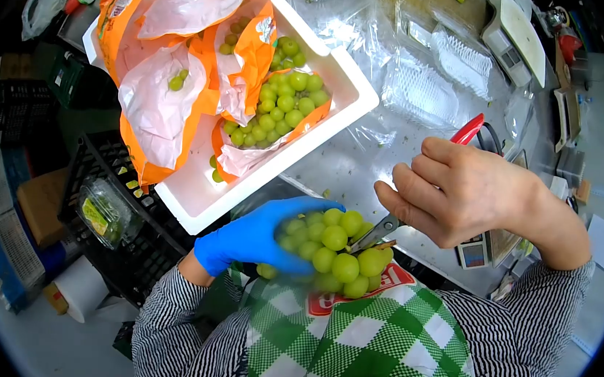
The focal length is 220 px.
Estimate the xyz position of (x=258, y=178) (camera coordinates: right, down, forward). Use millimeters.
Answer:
(-60, -14, 308)

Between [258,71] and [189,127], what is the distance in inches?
5.67

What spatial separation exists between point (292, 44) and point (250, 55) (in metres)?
0.091

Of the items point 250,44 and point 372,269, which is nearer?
point 372,269

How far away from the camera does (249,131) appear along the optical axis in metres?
0.355

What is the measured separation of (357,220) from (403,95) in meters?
0.325

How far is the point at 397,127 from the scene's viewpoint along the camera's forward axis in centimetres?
46.9

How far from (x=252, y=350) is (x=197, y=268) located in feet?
0.430

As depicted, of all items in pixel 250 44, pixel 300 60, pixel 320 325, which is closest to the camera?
pixel 320 325

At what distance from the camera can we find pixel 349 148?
0.473 meters

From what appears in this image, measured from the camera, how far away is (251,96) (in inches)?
13.36

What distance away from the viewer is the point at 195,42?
0.334m

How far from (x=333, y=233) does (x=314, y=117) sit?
8.04 inches

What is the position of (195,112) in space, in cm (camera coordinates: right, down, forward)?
(-16.1, -11.3, 29.7)

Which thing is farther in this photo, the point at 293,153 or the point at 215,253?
the point at 293,153

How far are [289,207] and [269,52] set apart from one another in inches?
10.68

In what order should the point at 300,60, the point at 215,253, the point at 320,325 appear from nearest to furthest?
the point at 320,325, the point at 215,253, the point at 300,60

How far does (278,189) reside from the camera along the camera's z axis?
662 millimetres

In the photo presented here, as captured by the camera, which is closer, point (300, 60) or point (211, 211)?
point (211, 211)

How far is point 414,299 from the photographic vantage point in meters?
0.169

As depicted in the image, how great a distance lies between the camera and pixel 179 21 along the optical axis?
33.8cm

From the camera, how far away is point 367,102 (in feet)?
0.931

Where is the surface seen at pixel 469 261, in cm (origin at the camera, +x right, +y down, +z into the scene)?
(57.1, 25.4, 57.7)
